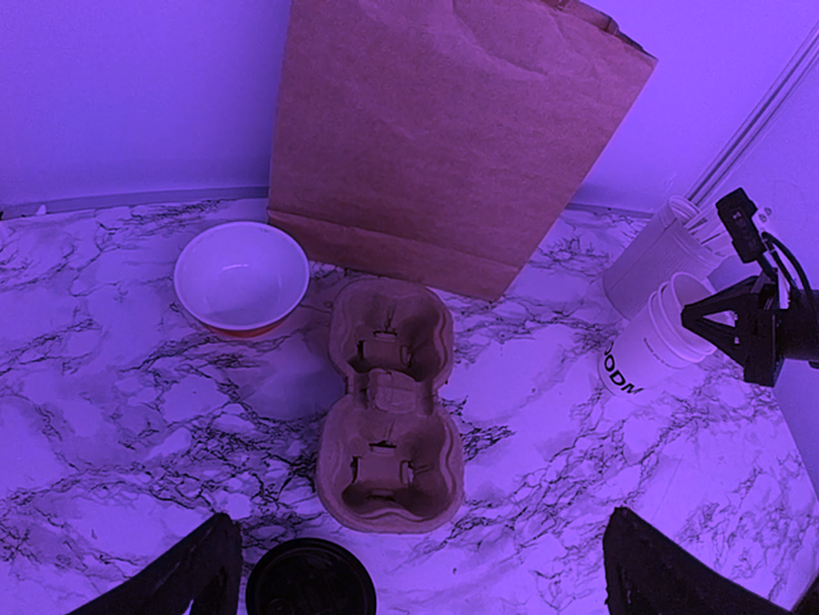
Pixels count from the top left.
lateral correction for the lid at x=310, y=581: left: 0.075 metres
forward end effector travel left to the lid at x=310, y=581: 0.093 metres
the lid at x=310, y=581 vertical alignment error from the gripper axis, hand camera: down: 0.185 metres
